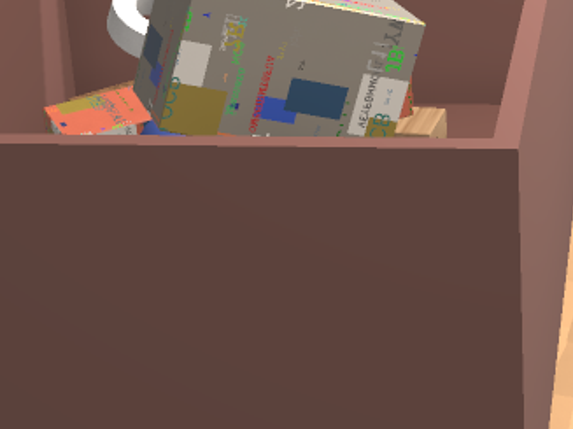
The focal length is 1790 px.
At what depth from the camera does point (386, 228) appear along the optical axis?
0.737 m

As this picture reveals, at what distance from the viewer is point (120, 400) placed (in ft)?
2.619

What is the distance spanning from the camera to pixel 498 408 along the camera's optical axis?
763mm

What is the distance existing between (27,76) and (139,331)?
0.544 m

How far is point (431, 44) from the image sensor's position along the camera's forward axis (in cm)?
132.6

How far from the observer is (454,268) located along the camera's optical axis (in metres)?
0.739

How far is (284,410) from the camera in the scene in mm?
784

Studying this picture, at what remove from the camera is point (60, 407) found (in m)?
0.806

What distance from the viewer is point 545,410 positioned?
909 mm

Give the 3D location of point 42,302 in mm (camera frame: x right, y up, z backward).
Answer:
(-107, -39, -784)

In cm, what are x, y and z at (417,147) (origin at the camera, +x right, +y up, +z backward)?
(5.2, 2.7, -71.9)
